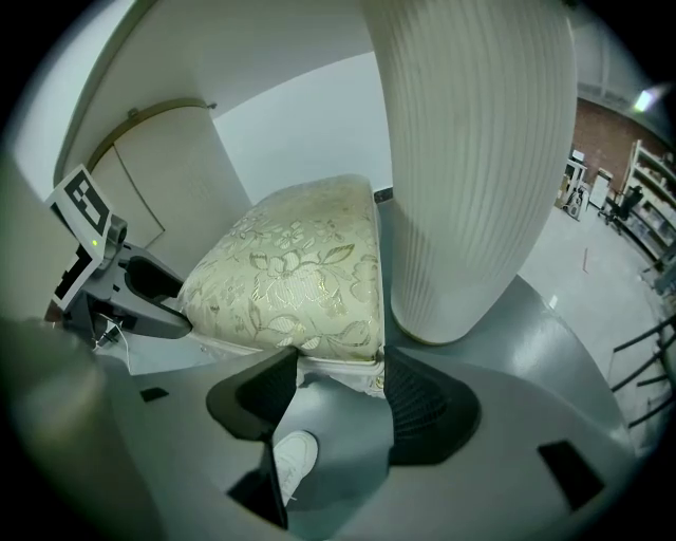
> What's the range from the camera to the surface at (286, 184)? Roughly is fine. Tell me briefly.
Somewhere near 0.86m.
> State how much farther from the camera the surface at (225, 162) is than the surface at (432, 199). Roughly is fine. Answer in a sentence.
The surface at (225, 162) is farther by 0.17m.
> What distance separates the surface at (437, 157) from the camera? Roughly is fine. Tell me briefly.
Estimated at 0.13m.
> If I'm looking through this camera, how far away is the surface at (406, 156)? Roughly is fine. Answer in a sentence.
It's about 0.17m away.
